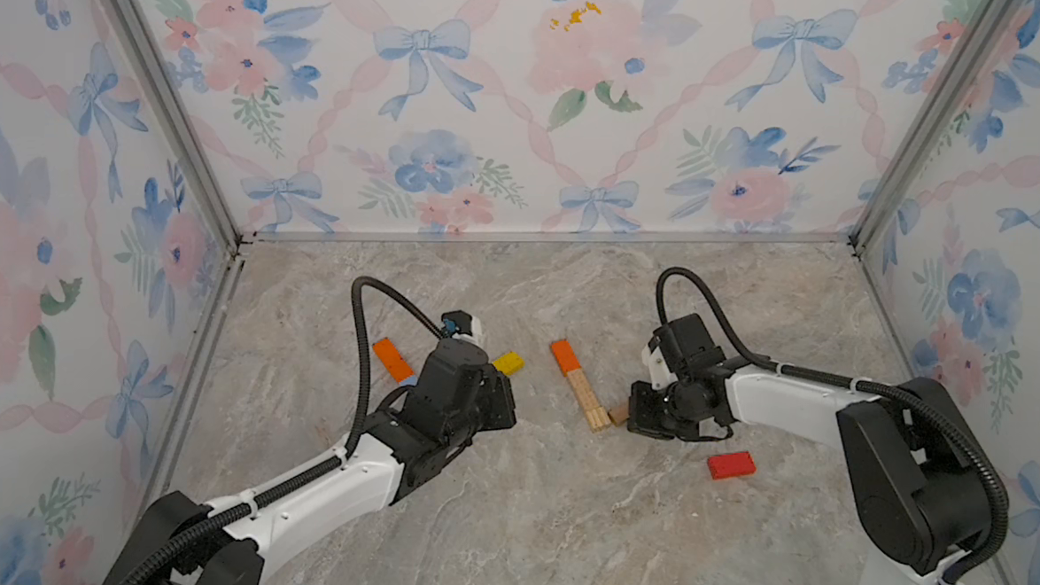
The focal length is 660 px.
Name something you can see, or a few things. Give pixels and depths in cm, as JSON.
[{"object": "long natural wood block", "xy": [591, 404], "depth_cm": 100.3}, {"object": "red rectangular block", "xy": [733, 464], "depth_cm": 94.9}, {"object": "orange rectangular block", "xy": [568, 360], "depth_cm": 105.9}]
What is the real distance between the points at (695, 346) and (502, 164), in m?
0.512
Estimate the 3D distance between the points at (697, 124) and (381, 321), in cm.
61.8
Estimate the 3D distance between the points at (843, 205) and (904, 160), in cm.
13.7
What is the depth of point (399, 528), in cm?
89.6
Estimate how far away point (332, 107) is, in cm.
106.6
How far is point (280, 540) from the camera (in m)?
0.473
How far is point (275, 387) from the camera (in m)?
1.034
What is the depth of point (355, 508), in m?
0.570
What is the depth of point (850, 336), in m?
1.098
